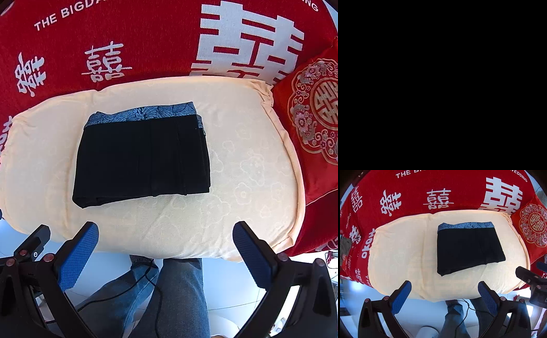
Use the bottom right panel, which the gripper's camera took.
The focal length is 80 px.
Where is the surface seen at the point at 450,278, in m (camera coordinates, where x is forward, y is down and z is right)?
(0.346, 0.094, 0.031)

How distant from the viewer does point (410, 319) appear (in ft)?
2.310

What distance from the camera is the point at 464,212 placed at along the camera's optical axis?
0.445 metres

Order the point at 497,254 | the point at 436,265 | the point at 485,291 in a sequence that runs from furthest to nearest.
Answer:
the point at 436,265 → the point at 497,254 → the point at 485,291

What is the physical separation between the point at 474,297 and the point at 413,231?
505 millimetres

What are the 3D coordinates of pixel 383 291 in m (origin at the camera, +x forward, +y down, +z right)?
(0.364, 0.215, -0.388)

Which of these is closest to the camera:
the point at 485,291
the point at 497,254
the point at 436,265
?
the point at 485,291

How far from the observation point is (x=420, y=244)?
41.8 cm

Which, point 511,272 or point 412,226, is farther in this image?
point 412,226

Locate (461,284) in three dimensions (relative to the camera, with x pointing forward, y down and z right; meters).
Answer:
(0.337, 0.117, 0.078)

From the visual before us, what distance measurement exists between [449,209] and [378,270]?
0.622m

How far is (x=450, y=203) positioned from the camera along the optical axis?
0.408m

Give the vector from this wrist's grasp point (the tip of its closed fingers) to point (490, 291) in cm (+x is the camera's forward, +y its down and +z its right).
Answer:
(-5.0, 0.7, 5.8)

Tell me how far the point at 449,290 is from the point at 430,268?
133 millimetres

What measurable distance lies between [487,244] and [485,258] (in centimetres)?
6.3

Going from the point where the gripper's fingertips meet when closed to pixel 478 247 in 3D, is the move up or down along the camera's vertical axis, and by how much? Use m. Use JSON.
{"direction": "up", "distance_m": 0.079}

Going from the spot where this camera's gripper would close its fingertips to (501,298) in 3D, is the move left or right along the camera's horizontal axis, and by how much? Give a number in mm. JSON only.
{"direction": "right", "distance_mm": 64}

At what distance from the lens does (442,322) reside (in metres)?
0.686

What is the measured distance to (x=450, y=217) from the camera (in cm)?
45.0

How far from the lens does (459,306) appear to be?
62.3cm

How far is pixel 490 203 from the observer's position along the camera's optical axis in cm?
37.2

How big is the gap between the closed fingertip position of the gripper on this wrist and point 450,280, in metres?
0.227

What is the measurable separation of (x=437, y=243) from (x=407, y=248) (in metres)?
0.199

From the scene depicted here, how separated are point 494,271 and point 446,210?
475mm

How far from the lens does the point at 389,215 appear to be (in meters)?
0.447

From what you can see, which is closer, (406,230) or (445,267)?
(445,267)

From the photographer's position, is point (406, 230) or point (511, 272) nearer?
point (511, 272)
